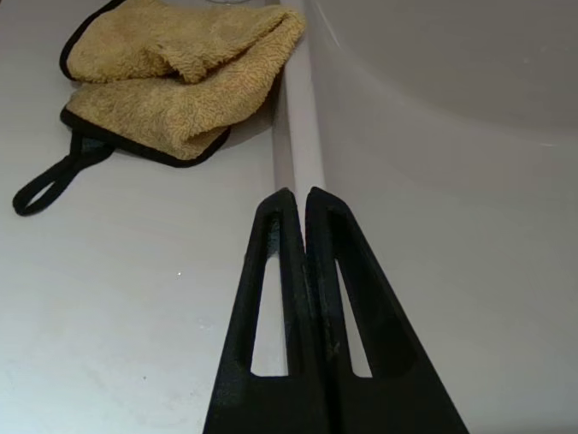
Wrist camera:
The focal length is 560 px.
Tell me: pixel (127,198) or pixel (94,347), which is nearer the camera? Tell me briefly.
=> Pixel (94,347), I think.
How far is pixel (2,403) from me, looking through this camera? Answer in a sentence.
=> Pixel (2,403) sits about 251 mm away.
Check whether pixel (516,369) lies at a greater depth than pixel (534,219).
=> no
